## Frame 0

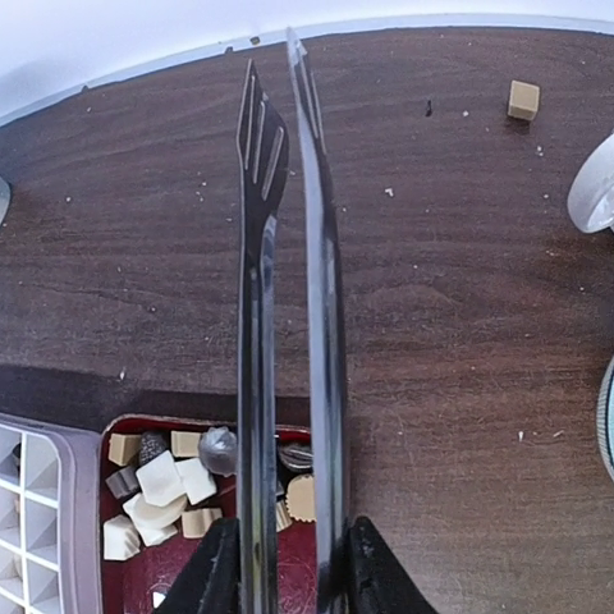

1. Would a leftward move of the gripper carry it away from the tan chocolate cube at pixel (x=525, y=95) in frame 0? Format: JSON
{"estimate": true}
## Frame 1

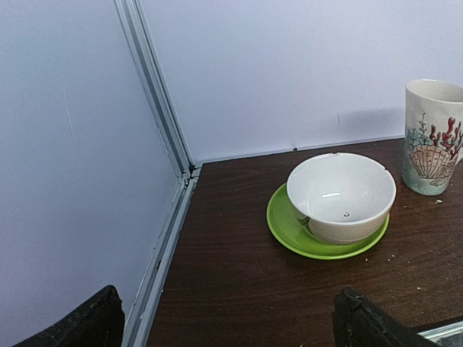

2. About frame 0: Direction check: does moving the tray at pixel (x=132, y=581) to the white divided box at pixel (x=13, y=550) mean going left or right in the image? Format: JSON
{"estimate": "left"}
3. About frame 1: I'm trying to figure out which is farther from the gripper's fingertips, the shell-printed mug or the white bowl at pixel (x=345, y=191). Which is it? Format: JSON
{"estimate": "shell-printed mug"}
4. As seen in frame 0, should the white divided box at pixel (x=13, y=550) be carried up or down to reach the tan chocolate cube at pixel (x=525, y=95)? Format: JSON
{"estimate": "up"}
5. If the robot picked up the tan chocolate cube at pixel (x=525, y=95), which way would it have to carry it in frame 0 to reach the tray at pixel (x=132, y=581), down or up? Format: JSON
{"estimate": "down"}
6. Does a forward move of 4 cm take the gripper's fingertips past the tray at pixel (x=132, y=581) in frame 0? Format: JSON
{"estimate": false}
